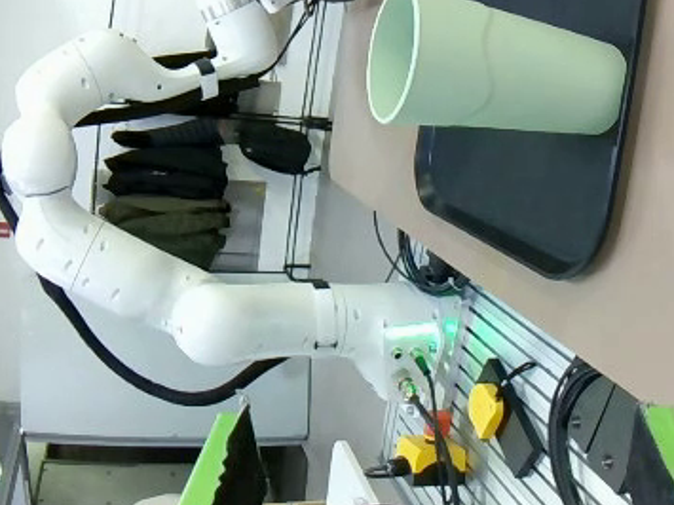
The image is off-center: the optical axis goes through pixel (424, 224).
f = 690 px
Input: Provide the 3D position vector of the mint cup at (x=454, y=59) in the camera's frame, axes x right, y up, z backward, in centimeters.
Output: (1.7, 9.7, -38.3)
